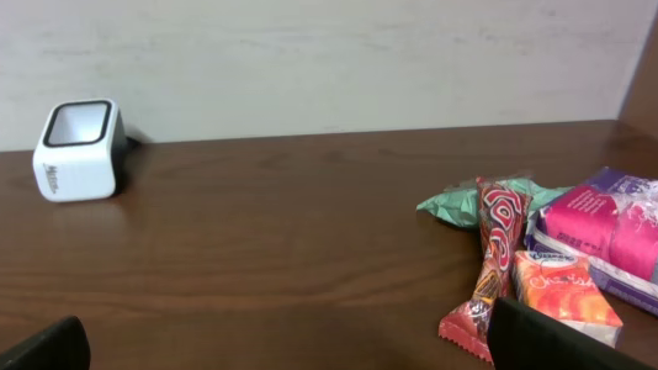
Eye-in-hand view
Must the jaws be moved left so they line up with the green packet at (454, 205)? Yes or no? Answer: no
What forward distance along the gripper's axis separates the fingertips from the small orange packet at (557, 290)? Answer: approx. 6.4 inches
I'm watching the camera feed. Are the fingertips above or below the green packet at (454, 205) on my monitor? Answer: below
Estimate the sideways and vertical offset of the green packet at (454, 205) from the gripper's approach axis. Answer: right 6.7 inches, then down 3.8 inches
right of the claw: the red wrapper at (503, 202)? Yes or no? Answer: yes
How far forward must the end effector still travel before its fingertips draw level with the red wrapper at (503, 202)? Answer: approx. 9.4 inches
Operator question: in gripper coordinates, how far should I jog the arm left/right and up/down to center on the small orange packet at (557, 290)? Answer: right 8.0 inches, then down 4.3 inches
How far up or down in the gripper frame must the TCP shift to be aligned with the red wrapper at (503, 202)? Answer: down 3.0 inches
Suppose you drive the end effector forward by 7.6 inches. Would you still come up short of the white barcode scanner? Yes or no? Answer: yes
